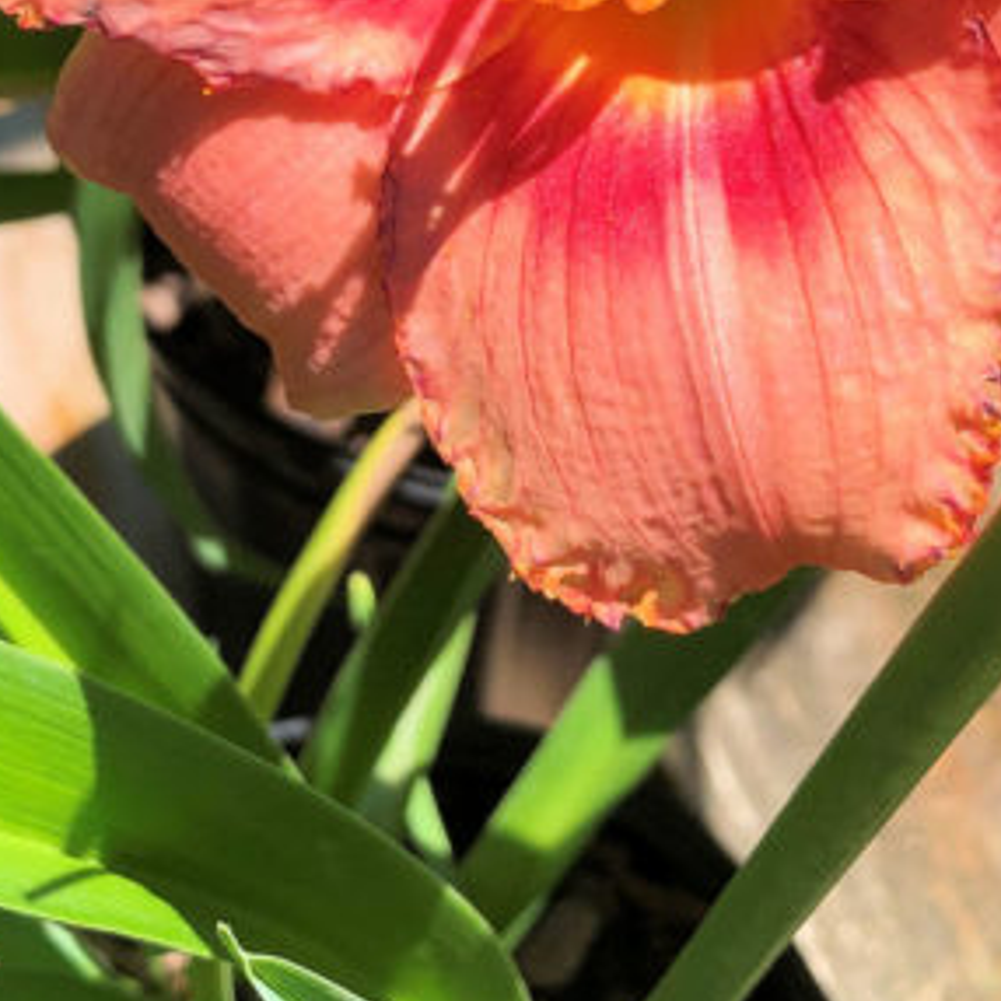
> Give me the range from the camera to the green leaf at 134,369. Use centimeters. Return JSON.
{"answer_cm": 39.6}
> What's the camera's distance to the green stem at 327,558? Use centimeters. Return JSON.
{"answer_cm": 38.0}
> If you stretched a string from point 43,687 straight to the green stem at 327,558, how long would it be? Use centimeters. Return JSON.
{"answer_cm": 9.4}
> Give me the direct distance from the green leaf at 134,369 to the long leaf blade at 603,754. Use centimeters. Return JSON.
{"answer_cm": 9.3}
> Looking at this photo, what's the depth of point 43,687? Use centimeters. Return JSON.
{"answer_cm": 28.8}
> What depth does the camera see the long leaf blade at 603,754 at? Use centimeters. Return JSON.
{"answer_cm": 33.6}
